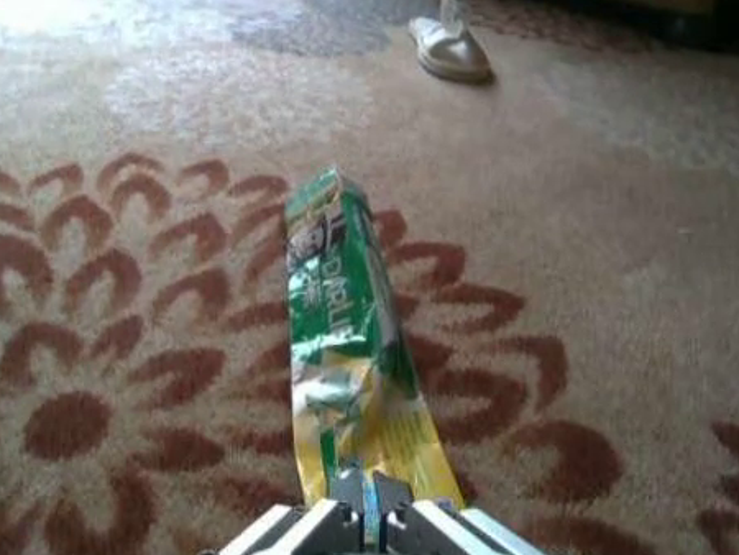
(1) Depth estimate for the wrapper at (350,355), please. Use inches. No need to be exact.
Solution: 11 inches from the camera.
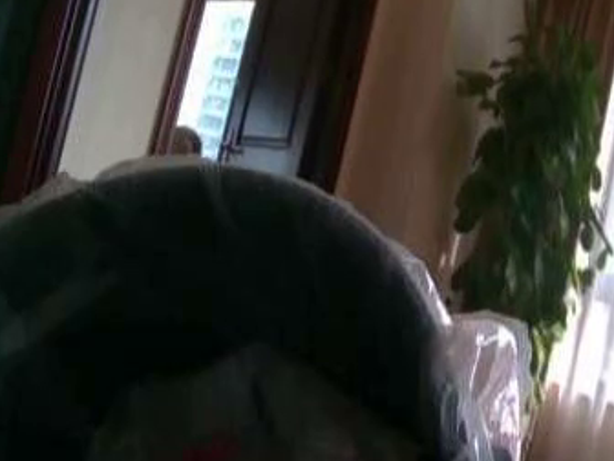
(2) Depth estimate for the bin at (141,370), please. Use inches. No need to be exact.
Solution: 9 inches from the camera.
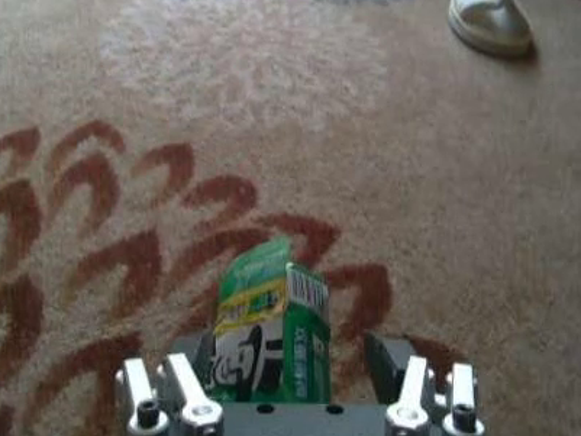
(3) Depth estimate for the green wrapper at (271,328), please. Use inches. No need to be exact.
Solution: 9 inches from the camera.
